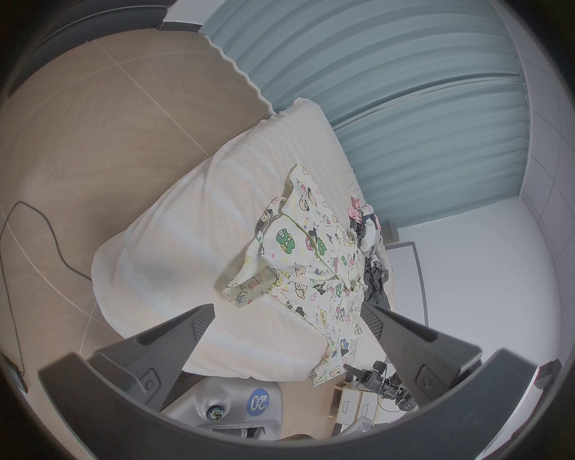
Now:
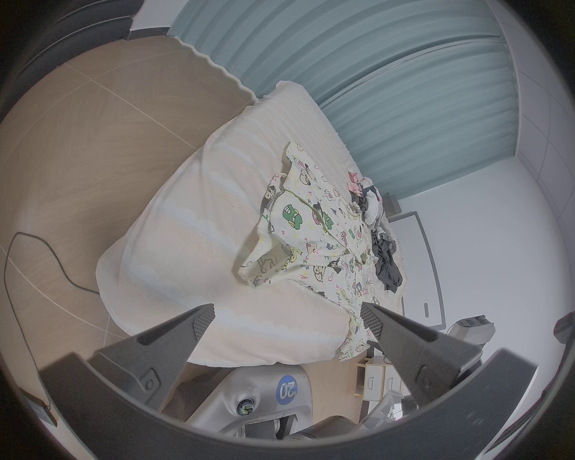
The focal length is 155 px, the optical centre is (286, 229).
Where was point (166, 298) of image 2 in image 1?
[155, 307]
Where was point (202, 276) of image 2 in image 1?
[190, 292]
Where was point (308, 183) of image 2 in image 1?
[307, 209]
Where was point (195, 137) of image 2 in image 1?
[207, 141]
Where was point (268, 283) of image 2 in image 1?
[251, 304]
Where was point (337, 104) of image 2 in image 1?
[349, 128]
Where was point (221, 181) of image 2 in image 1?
[221, 201]
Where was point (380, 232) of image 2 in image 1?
[374, 260]
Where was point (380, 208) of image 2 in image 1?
[377, 237]
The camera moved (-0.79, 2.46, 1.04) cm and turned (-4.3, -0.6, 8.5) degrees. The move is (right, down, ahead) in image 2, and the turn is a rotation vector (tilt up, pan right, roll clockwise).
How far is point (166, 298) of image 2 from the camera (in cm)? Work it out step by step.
In image 1: (155, 307)
Lens distortion: too large to triangulate
Depth by eye ≈ 11.7 cm
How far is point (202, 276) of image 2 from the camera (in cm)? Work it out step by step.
In image 1: (190, 292)
Lens distortion: too large to triangulate
Depth by eye ≈ 14.7 cm
